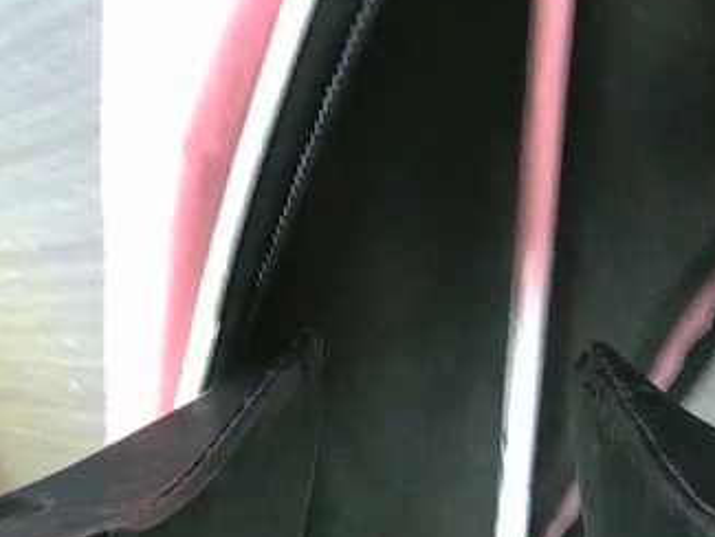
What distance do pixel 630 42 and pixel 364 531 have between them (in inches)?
6.00

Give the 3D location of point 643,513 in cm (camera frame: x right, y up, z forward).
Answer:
(3.0, -2.5, 8.7)

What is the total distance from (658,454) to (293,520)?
0.058m

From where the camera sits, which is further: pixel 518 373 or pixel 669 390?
pixel 518 373

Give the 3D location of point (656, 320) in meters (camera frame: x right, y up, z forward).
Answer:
(0.064, -0.011, 0.178)

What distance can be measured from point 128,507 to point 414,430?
153 millimetres

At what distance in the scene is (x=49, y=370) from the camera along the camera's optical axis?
1.282 ft

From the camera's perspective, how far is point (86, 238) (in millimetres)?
332

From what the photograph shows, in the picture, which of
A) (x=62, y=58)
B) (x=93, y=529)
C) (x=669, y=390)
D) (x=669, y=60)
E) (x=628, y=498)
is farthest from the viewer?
(x=62, y=58)

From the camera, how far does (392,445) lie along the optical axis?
0.229m

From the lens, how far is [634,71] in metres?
0.163

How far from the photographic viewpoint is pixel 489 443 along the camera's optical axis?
0.218 metres

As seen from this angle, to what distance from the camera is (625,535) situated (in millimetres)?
96

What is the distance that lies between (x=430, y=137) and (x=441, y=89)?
1.1cm

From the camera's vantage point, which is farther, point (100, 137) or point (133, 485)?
point (100, 137)

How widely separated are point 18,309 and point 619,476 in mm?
342

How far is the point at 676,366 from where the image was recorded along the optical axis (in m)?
0.179

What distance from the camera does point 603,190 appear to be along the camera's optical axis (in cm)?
17.6

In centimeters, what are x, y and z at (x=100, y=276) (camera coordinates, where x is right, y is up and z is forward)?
(-9.5, -0.3, 33.5)

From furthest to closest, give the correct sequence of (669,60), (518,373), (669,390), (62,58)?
(62,58), (518,373), (669,390), (669,60)

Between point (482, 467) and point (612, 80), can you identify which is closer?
point (612, 80)

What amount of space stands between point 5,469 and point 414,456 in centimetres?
31.0

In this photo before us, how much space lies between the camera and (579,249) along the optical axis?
0.607 ft
